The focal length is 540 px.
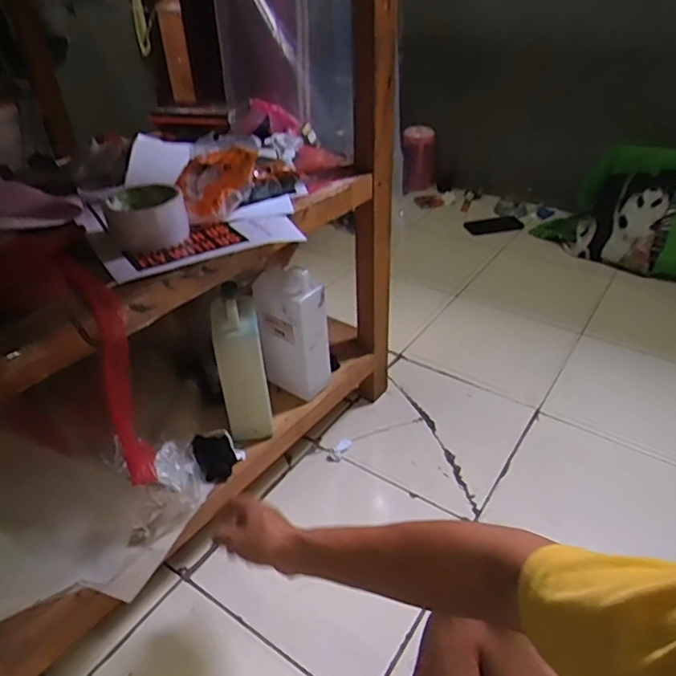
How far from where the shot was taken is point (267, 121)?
983 millimetres

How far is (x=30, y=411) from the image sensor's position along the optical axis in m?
0.69

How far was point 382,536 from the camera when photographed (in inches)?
19.65

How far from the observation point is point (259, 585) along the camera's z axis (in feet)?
2.38

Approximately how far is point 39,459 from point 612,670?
0.66 meters

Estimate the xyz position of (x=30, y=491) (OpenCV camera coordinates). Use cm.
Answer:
(-38.4, 19.2, 67.4)

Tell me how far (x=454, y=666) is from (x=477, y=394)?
61.7cm

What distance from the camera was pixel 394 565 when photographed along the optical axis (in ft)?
1.59

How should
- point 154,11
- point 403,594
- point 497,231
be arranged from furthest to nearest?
point 497,231
point 154,11
point 403,594

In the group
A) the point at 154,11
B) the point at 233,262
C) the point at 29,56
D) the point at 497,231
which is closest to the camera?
the point at 233,262

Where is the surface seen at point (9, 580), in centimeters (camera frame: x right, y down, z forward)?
(-36.7, 27.1, 60.3)

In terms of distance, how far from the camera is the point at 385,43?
2.361 feet

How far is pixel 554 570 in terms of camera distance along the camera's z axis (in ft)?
1.24

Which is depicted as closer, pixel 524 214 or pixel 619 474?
pixel 619 474

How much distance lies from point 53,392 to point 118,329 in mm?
253

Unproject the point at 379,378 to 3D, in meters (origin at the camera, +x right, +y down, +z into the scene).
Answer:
(0.077, 0.076, 1.013)

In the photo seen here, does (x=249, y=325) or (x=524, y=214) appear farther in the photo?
(x=524, y=214)

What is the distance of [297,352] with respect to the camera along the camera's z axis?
810mm

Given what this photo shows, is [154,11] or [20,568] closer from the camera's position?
[20,568]

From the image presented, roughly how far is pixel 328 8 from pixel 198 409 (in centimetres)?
74.1

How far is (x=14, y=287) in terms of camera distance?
497mm

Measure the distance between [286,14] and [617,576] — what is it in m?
1.23

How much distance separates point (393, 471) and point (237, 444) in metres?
0.26
